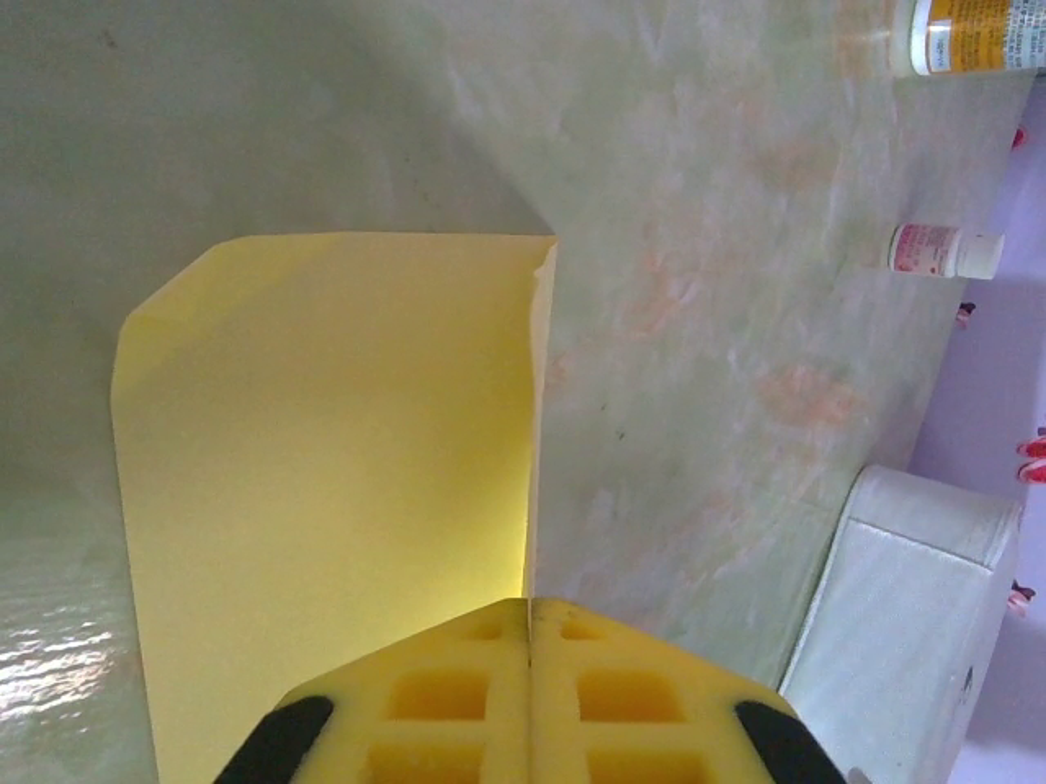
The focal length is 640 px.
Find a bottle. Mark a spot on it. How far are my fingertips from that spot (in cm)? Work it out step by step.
Where the fingertips would meet: at (530, 592), depth ≈ 9.5 cm
Bottle: at (938, 252), depth ≈ 35.6 cm
Ahead = object depth - fingertip depth = 35.6 - 9.5 = 26.1 cm
Right of the fingertips ≈ 23.2 cm
Down from the fingertips ≈ -10.8 cm
Distance = √(ahead² + right² + down²) = √(26.1² + 23.2² + (-10.8)²) = 36.6 cm
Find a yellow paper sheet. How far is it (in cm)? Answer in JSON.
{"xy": [324, 392], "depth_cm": 12.1}
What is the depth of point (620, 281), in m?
0.183
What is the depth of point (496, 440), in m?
0.159
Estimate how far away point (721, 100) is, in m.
0.199
